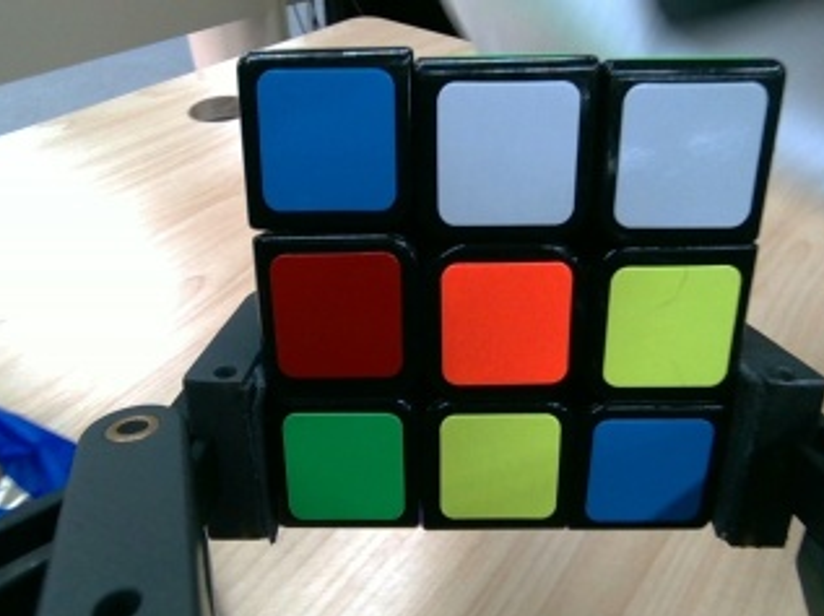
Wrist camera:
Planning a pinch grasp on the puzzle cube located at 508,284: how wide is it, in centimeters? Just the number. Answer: 6.3
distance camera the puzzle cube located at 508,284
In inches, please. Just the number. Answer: 2.8
